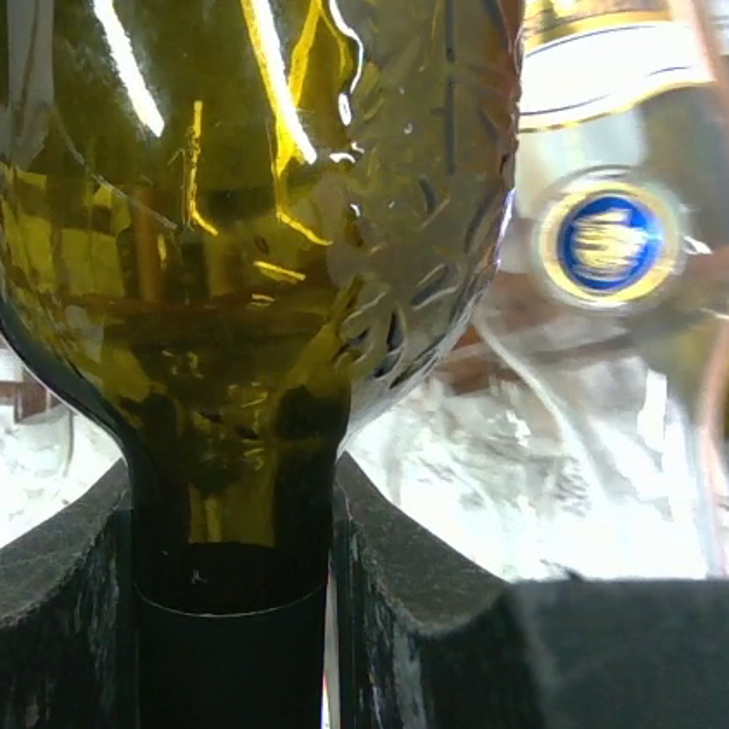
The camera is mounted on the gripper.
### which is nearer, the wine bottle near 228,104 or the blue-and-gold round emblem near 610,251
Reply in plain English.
It's the wine bottle.

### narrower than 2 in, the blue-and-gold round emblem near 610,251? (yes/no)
yes

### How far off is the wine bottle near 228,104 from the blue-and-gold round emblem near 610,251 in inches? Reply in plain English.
My estimate is 5.6 in.

